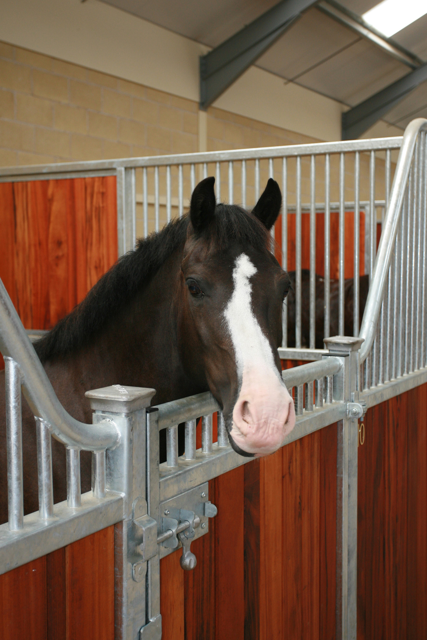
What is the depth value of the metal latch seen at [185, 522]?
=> approx. 1.49 metres
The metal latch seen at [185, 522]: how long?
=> approx. 0.17 metres
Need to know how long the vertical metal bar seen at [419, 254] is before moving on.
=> approx. 0.82 metres
